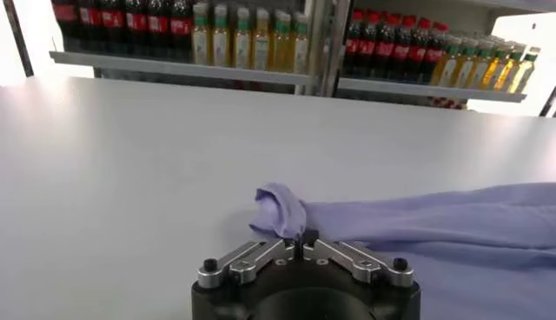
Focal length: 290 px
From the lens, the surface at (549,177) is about 0.406 m away.
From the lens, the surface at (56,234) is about 0.213 m away.
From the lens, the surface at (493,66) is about 1.180 m away.
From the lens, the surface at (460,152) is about 0.446 m away.
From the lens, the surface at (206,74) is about 1.045 m away.
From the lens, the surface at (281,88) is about 1.331 m away.
